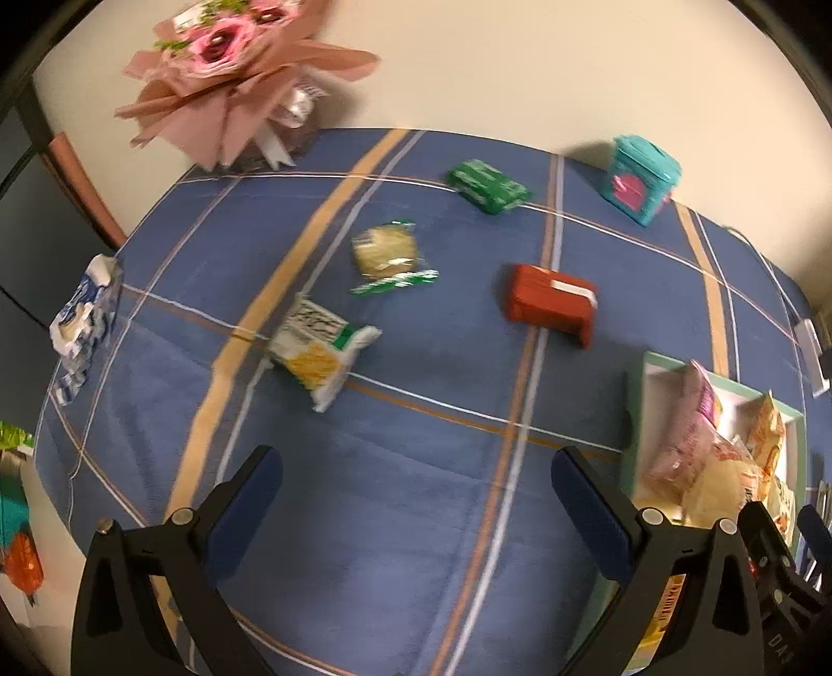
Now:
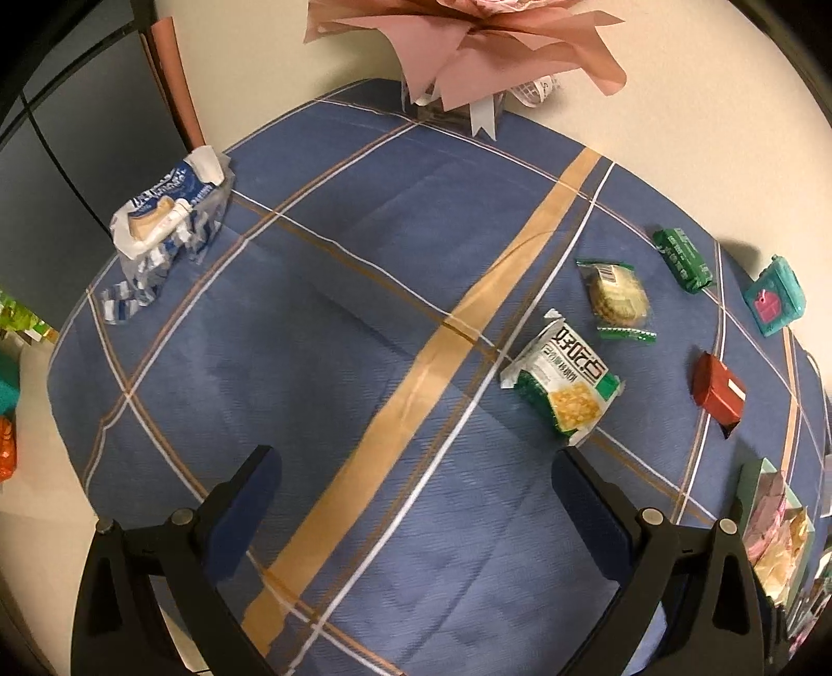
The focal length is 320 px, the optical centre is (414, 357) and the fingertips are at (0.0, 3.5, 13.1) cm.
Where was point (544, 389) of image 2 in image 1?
[284, 359]
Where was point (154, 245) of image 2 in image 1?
[75, 341]
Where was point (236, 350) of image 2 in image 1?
[127, 397]
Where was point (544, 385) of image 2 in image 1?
[283, 356]
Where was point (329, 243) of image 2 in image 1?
[171, 304]
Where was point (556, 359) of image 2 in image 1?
[293, 332]
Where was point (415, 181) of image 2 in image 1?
[228, 230]
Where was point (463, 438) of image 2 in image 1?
[249, 415]
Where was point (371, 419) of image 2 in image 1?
[194, 419]
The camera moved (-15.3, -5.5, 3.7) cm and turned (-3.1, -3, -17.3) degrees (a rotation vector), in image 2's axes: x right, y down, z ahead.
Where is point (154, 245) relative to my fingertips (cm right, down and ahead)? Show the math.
In image 1: (75, 341)
Lens distortion: too large to triangulate
Depth ≈ 19.1 cm
Right of the camera ≈ -22.0 cm
Down from the camera ≈ -9.5 cm
Offset = (right, down, depth) − fingertips = (-22.0, -9.5, 19.1) − (0.0, 3.5, 13.1) = (-22.0, -13.0, 6.0) cm
Is that point where the fingertips would close? no
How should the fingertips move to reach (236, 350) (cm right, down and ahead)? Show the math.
In image 1: (127, 397)
Lens distortion: too large to triangulate
Depth ≈ 21.1 cm
Right of the camera ≈ -13.2 cm
Down from the camera ≈ -0.5 cm
Offset = (right, down, depth) − fingertips = (-13.2, -0.5, 21.1) − (0.0, 3.5, 13.1) = (-13.2, -4.0, 8.0) cm
Is that point where the fingertips would close? no
